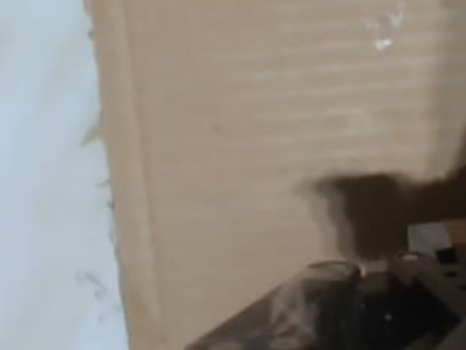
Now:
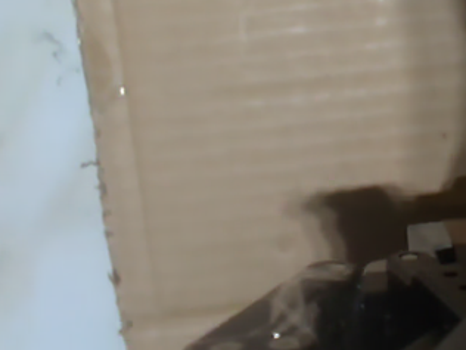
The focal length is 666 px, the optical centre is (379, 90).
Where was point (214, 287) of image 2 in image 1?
out of view
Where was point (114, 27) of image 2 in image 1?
[154, 278]
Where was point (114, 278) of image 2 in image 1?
out of view
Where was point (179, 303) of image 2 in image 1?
out of view
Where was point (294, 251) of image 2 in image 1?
out of view
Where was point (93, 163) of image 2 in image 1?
out of view
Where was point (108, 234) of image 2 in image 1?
out of view
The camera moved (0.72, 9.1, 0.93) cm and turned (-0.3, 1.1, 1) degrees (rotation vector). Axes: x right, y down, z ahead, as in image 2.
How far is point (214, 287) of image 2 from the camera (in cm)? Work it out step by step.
In image 1: out of view, so can't triangulate
Depth by eye ~ 24.2 cm
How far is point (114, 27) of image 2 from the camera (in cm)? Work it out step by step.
In image 1: (154, 278)
Lens distortion: small
With the camera's turn undone = (154, 278) rotated by (0.3, -1.1, -1) degrees = (143, 280)
Parallax in y = 280 - 27 = 253 px
Pixels from centre = 280 - 90 = 190 px
Depth = (focal length * move down - pixels from centre * move ahead) / parallax = (666 * 9.1 - 190 * 0.93) / 253 = (6060.6 - 176.7) / 253 = 5883.9 / 253 = 23.3 cm
